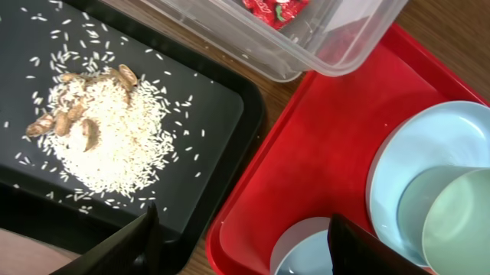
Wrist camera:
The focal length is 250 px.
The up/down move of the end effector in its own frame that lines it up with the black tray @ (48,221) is 8.3 centimetres down.
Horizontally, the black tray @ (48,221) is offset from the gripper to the left.
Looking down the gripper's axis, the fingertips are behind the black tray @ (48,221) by 8.5 centimetres.
